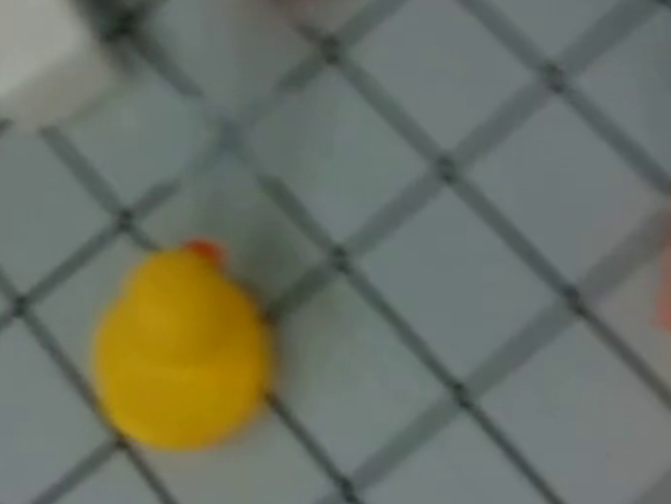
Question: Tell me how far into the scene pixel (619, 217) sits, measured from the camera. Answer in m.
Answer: 0.341

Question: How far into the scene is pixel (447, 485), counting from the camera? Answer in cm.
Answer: 31.7

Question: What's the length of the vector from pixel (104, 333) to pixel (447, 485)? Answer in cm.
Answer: 10.3

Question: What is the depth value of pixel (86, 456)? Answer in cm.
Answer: 32.6

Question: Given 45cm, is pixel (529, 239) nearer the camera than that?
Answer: yes

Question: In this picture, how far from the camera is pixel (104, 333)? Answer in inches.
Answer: 12.9

